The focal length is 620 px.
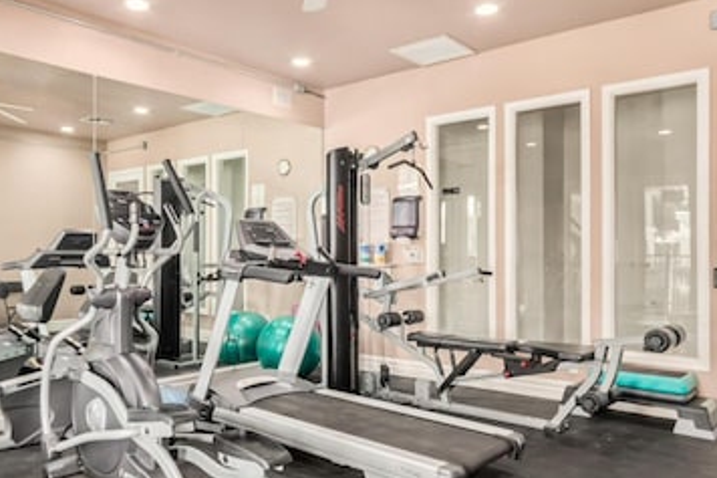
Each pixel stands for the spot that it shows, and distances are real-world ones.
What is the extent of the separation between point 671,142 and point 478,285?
6.58 ft

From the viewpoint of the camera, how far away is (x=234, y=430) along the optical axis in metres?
4.00

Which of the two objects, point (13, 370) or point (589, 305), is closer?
point (13, 370)

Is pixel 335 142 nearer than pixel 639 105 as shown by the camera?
No

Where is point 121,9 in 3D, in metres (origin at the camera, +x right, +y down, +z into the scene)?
(-1.80, -1.73, 4.60)

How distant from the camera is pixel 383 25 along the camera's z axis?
510 centimetres

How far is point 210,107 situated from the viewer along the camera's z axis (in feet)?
19.2

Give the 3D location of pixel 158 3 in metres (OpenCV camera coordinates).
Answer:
(-1.49, -1.73, 4.52)

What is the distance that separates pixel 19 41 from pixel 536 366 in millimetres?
4348

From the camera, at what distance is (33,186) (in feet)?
15.1

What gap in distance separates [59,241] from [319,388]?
222 cm

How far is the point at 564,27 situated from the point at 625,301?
2307 mm

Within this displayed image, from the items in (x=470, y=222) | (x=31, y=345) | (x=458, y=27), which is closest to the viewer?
(x=31, y=345)

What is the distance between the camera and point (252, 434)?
394 cm

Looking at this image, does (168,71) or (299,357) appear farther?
(168,71)

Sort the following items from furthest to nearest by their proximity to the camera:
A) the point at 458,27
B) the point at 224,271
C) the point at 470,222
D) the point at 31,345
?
the point at 470,222 → the point at 458,27 → the point at 31,345 → the point at 224,271

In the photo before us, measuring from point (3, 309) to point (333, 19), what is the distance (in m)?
3.75

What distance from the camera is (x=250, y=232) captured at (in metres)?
3.83

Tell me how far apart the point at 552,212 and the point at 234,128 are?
10.5ft

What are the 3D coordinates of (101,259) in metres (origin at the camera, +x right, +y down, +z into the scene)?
(-1.60, 0.13, 3.69)

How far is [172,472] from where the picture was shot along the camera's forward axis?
97.8 inches

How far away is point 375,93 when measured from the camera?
6.66 metres

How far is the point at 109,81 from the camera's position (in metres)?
4.87
